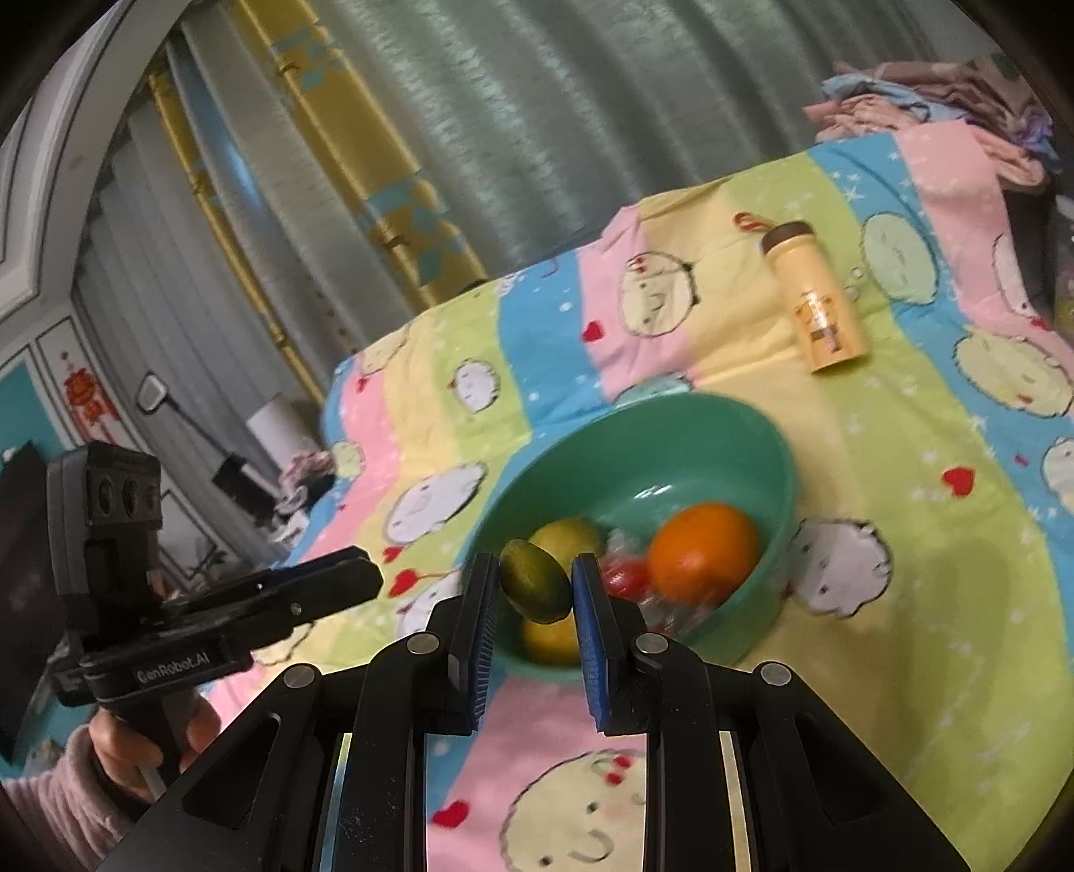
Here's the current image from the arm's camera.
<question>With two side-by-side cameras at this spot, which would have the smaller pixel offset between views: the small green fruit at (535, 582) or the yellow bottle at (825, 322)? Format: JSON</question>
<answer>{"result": "the yellow bottle"}</answer>
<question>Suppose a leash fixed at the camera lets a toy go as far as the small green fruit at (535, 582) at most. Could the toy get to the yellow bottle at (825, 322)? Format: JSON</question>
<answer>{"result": "no"}</answer>
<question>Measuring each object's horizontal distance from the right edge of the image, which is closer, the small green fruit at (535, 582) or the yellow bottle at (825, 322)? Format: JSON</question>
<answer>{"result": "the yellow bottle"}</answer>
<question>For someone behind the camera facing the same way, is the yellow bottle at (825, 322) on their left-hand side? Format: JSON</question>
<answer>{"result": "no"}</answer>
